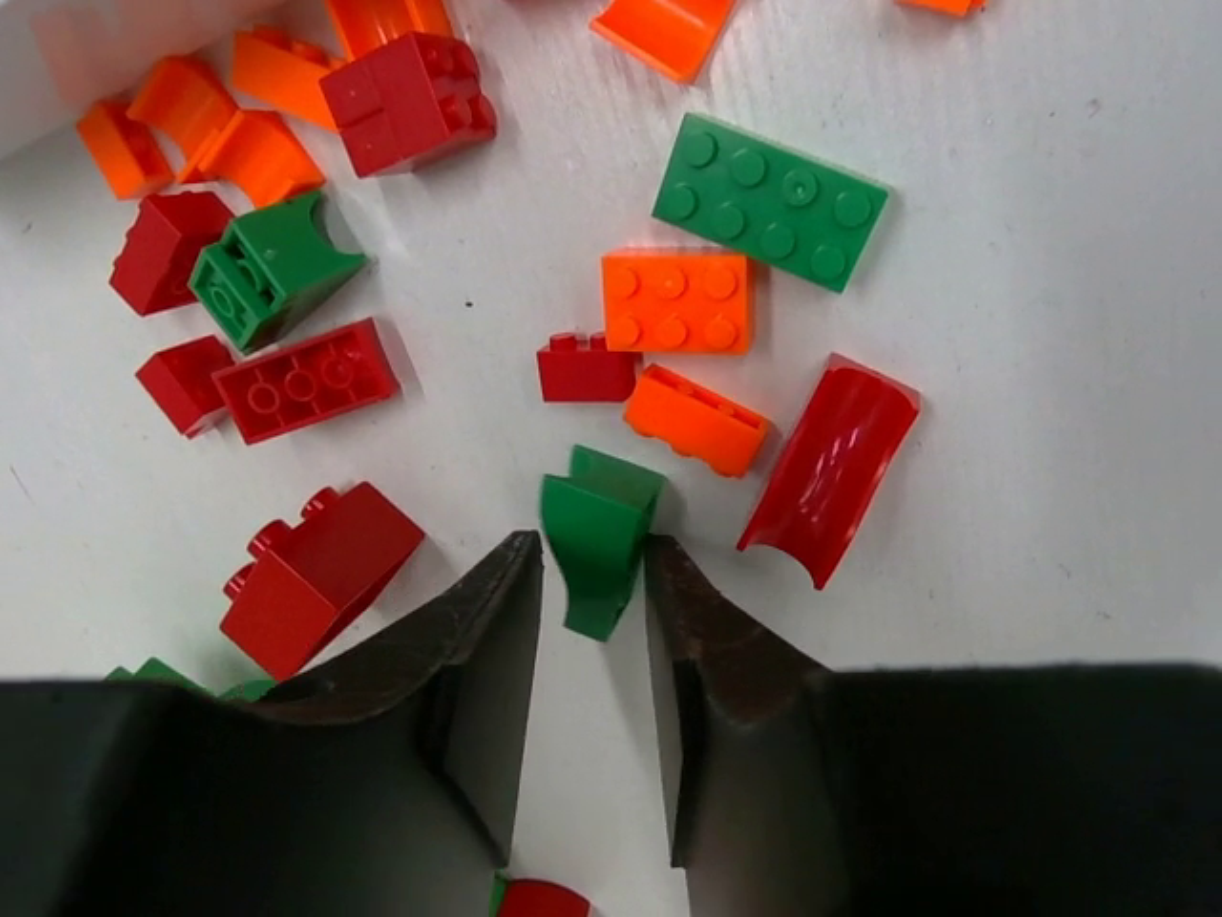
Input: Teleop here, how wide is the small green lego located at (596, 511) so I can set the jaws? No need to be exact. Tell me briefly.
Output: Best guess: 18 mm.
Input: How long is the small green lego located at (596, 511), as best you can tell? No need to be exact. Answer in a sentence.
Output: That's around 28 mm.
